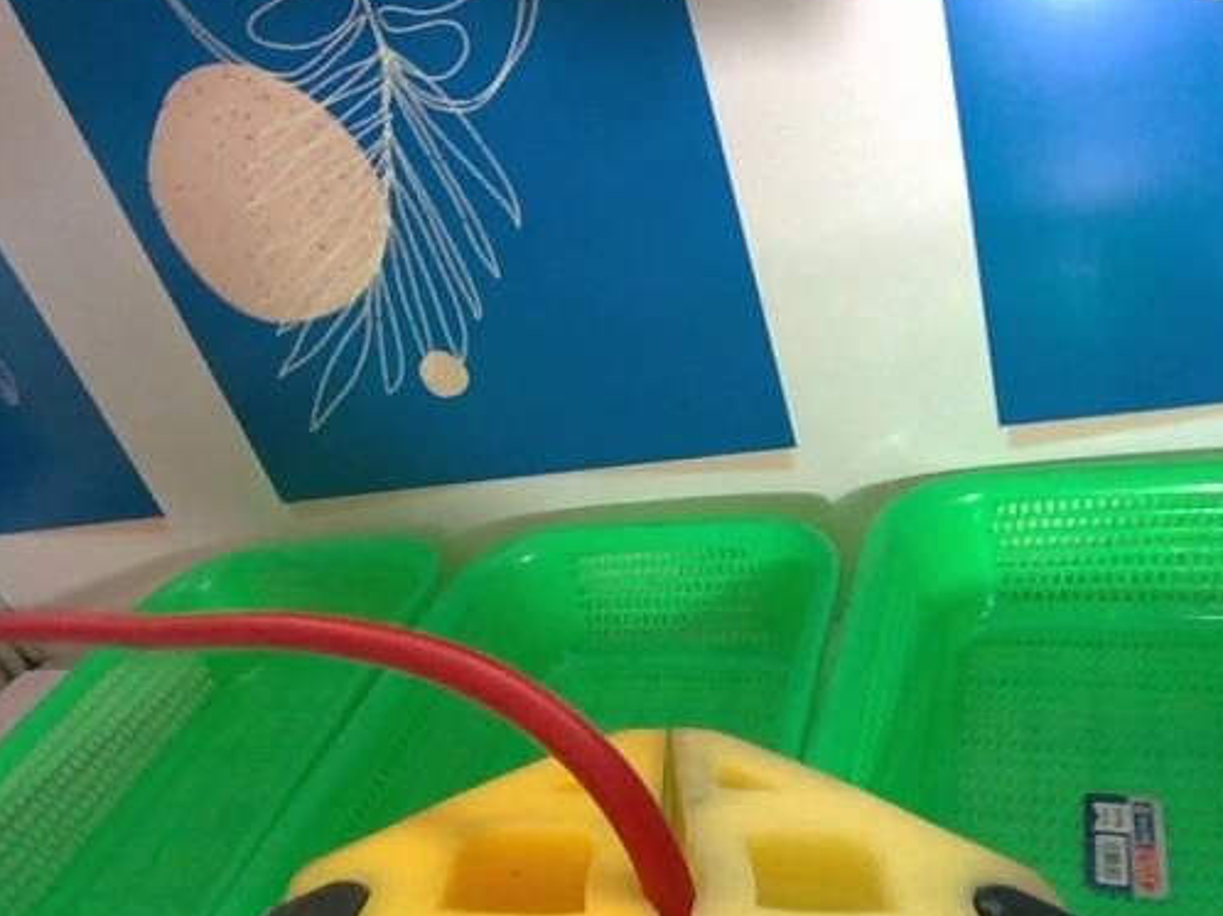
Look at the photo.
how far away is the small label from the camera in this shot
Report lengths in inches.
Answer:
18.2 inches.
Determine the length of the small label. Report lengths in inches.
Answer:
1.9 inches.
